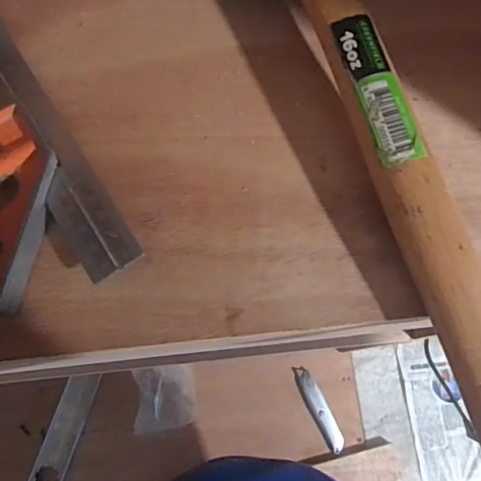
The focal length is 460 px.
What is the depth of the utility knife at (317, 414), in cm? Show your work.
Edges: (298, 367), (340, 452)
Real size across the line of sight ~ 17.5 cm
Size in the image = sqrt((340 - 298)**2 + (452 - 367)**2) = 95 px
Depth = focal length * real size / size in the image = 460 * 17.5 / 95 = 84.7 cm
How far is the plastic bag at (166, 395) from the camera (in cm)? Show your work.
Edges: (162, 365), (162, 431)
Real size across the line of sight ~ 12.0 cm
Size in the image = 431 - 365 = 66 px
Depth = focal length * real size / size in the image = 460 * 12.0 / 66 = 83.6 cm
